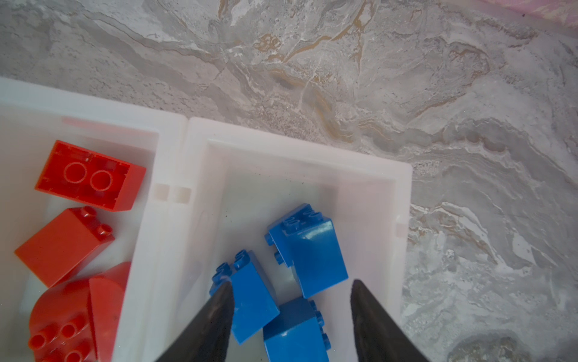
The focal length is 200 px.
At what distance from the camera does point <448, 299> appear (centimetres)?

Roughly 19.7 cm from the viewpoint.

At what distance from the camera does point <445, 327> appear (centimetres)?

Roughly 19.4 cm from the viewpoint.

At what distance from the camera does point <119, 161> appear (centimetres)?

Roughly 13.7 cm from the viewpoint.

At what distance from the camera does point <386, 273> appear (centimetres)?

Roughly 10.8 cm from the viewpoint.

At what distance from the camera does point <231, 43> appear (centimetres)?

Roughly 18.4 cm from the viewpoint.

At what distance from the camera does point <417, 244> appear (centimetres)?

Roughly 19.6 cm from the viewpoint.

